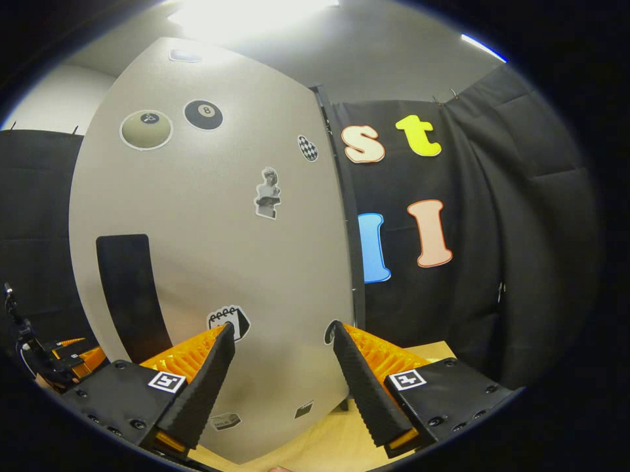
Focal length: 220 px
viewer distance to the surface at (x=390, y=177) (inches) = 33.1
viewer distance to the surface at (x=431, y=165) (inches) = 31.9
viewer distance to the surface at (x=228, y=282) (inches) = 6.3
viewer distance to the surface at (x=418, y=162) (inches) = 32.5
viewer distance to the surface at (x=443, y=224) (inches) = 30.4
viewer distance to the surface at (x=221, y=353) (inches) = 3.9
